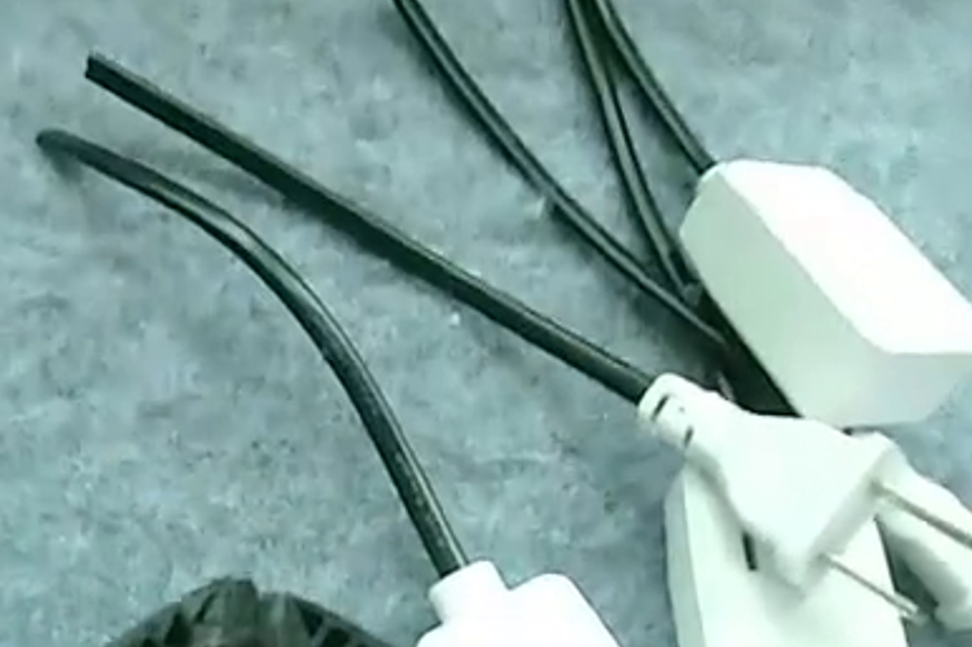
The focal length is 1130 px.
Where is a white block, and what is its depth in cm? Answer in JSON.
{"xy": [832, 290], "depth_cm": 18.2}
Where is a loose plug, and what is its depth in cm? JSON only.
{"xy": [789, 472], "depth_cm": 17.1}
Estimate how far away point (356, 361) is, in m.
0.204
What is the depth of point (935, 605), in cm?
19.3
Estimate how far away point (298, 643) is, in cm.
11.3
